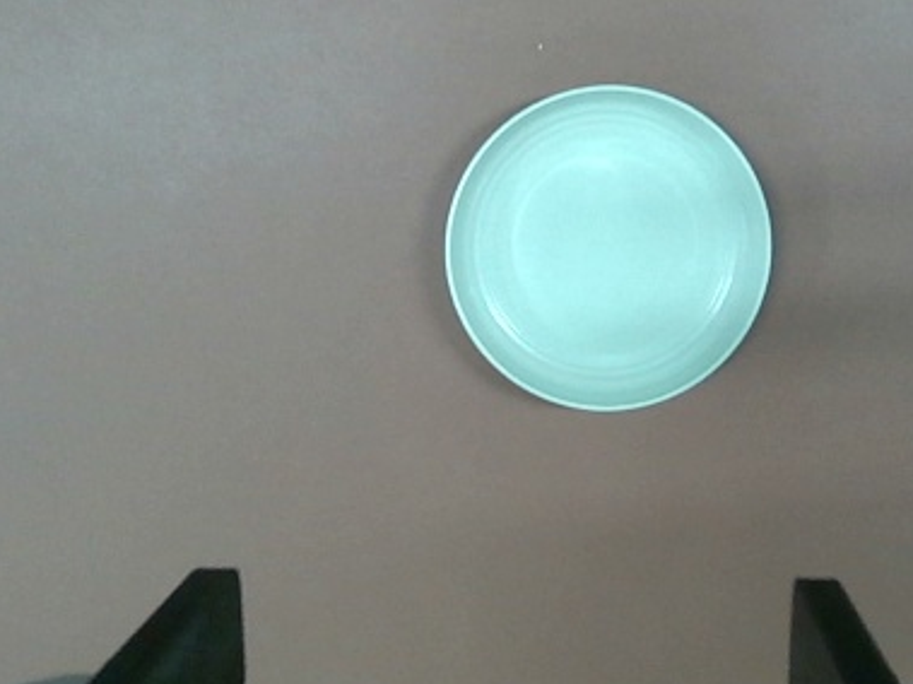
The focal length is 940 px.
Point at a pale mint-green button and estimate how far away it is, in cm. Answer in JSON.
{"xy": [608, 232], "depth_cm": 53.6}
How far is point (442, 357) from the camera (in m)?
0.55
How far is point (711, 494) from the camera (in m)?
0.56
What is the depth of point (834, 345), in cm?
54.4
